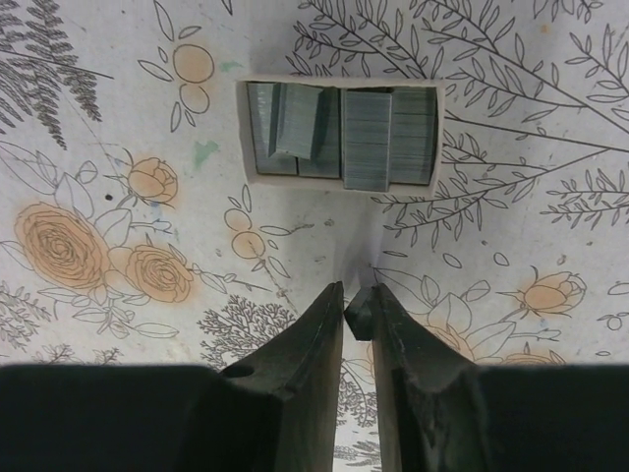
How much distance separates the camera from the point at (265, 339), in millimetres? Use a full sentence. The point at (265, 339) is at a depth of 175 millimeters.
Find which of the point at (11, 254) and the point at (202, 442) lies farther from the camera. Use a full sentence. Of the point at (11, 254) and the point at (202, 442), the one with the larger depth is the point at (11, 254).
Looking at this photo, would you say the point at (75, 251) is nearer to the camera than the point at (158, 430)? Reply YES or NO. NO
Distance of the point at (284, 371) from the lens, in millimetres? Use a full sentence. Measured from the camera, the point at (284, 371) is 76 millimeters away.
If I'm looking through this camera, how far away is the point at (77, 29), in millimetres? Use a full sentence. Relative to the camera, the point at (77, 29) sits at a depth of 134 millimeters.
